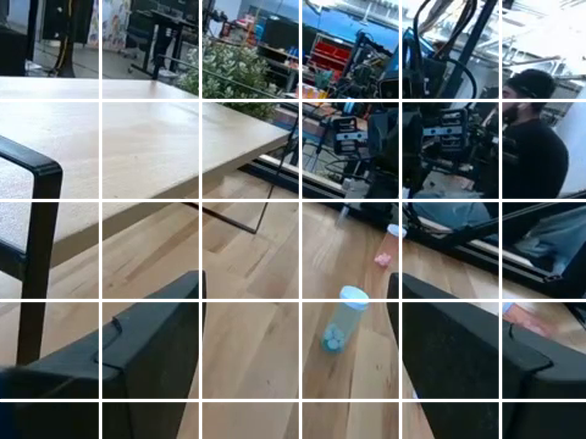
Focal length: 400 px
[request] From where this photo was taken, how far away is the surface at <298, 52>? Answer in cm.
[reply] Its depth is about 429.3 centimetres.
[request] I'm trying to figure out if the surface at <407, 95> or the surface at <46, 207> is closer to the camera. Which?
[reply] The surface at <46, 207>, it seems.
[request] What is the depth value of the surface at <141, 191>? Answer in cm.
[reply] Maybe 20.1 centimetres.
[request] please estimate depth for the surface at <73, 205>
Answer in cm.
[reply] 16.7 centimetres from the camera.
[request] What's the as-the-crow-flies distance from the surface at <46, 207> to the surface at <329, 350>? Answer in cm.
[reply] That's roughly 30.6 centimetres.
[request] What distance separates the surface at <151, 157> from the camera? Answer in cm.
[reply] 24.9 centimetres.
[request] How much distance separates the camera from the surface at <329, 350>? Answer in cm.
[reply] 37.7 centimetres, roughly.
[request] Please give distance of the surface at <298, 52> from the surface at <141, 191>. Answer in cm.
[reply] I get 447.3 centimetres.
